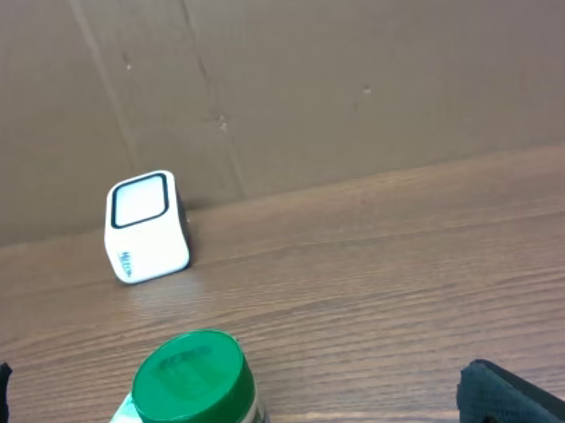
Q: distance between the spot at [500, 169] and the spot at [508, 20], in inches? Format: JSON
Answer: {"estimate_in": 6.6}
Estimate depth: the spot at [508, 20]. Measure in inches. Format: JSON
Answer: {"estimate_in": 20.8}
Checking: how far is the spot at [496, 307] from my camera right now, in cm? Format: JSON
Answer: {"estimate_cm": 35.4}
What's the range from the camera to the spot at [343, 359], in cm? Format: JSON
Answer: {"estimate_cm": 34.1}
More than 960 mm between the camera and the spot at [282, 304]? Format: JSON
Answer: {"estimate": false}
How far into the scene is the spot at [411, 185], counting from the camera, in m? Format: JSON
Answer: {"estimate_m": 0.575}
